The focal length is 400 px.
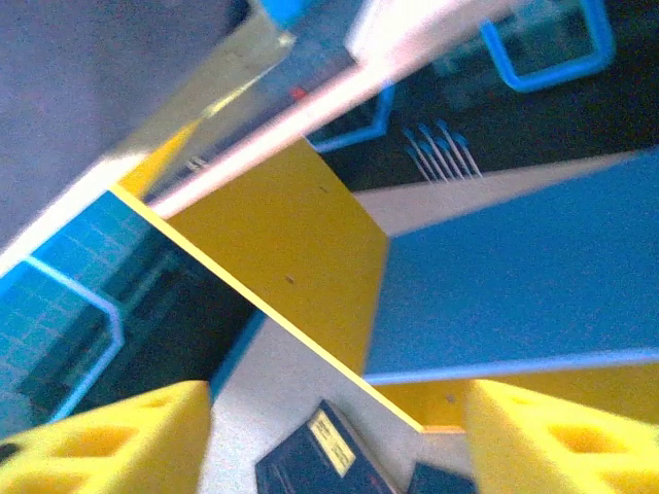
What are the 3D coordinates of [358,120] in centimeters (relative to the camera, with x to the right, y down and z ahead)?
(5.4, -25.4, 78.5)

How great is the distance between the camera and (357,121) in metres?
0.789

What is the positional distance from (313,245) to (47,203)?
0.326 meters

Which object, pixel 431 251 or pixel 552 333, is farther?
pixel 431 251

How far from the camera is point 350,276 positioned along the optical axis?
17.38 inches

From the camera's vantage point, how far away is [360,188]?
3.179ft

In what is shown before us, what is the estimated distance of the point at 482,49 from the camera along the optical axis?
553 millimetres

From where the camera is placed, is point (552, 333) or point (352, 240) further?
point (352, 240)

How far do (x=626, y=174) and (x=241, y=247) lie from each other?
1.156ft

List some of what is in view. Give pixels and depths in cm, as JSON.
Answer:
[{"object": "blue board", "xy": [516, 278], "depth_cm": 37.1}]

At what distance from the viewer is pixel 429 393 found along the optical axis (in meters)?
0.498

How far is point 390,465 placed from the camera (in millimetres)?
486

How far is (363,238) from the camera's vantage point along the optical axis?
48.4 cm

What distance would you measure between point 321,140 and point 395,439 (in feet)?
2.062

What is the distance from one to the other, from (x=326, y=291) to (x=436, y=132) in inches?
17.34

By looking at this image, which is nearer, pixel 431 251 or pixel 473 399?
pixel 473 399

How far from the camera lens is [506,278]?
0.377m

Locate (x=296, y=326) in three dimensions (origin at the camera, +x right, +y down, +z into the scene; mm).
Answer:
(-31, 67, 360)
